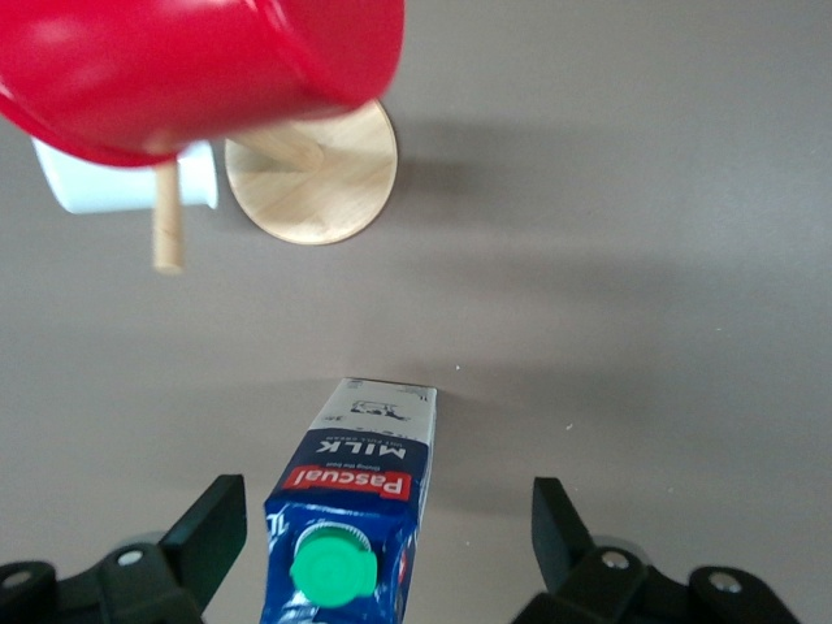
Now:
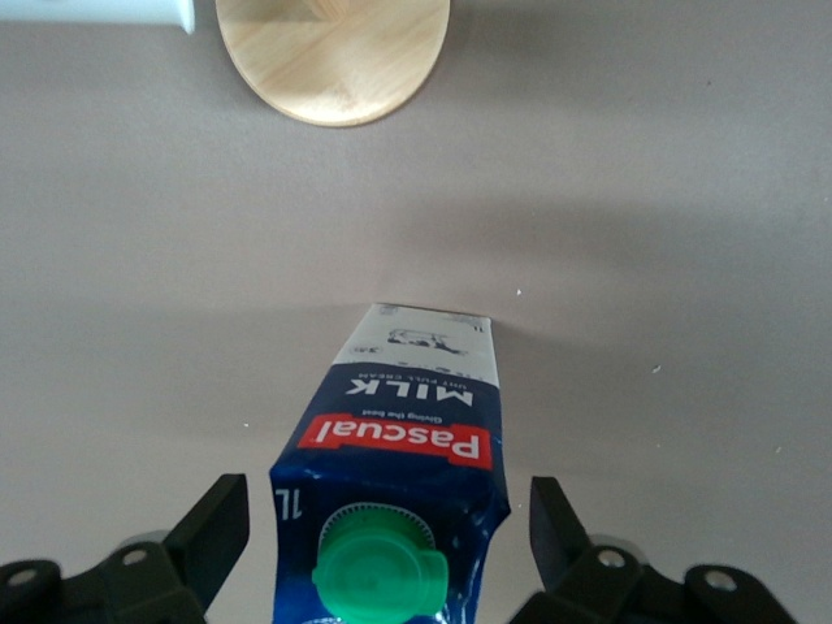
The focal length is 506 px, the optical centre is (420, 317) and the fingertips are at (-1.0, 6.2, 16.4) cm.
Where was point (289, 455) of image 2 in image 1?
[276, 493]
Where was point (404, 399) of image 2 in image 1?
[356, 455]
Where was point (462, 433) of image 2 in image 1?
[392, 477]
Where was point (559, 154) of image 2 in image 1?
[483, 263]
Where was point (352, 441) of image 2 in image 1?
[318, 483]
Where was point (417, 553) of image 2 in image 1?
[357, 555]
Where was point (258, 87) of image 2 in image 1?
[254, 217]
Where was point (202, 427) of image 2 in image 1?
[201, 479]
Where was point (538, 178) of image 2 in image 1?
[468, 281]
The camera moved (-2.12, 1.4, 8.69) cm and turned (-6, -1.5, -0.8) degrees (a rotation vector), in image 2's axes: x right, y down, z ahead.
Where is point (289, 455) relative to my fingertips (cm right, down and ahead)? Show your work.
Match in image 1: (276, 493)
Lens distortion: small
Without the rotation = (276, 493) rotated by (6, 1.5, 0.8) degrees = (292, 433)
Disparity in y = 433 − 455 = -22 px
Pixels from centre = 433 − 317 = 116 px
Depth = (focal length × move down − pixels from centre × move ahead) / disparity = (506 × 1.4 − 116 × 8.69) / (-22) = (708.4 − 1008.04) / (-22) = -299.64 / (-22) = 13.6 cm
Right of the camera = (x − centre x) × depth / focal length = (289 − 420) × 13.6 / 506 = -3.5 cm
Down from the camera = (y − centre y) × depth / focal length = (455 − 317) × 13.6 / 506 = 3.7 cm
From the fingertips = (right, down, depth) − fingertips = (-3.5, 3.7, 13.6) − (-1.0, 6.2, 16.4) = (-2.5, -2.5, -2.8) cm
If I closed now, would that point be between the fingertips? no
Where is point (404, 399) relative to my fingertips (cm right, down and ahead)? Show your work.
Match in image 1: (356, 455)
Lens distortion: small
Without the rotation = (356, 455) rotated by (6, 1.5, 0.8) degrees = (369, 398)
Disparity in x = 369 − 404 = -35 px
Pixels from centre = 369 − 420 = -51 px
Depth = (focal length × move right − pixels from centre × move ahead) / disparity = (506 × (-2.12) − (-51) × 8.69) / (-35) = (-1072.72 − (-443.19)) / (-35) = -629.53 / (-35) = 18.0 cm
Right of the camera = (x − centre x) × depth / focal length = (404 − 420) × 18.0 / 506 = -0.6 cm
Down from the camera = (y − centre y) × depth / focal length = (399 − 317) × 18.0 / 506 = 2.9 cm
From the fingertips = (right, down, depth) − fingertips = (-0.6, 2.9, 18.0) − (-1.0, 6.2, 16.4) = (0.4, -3.3, 1.6) cm
If I closed now, would that point be between the fingertips? no
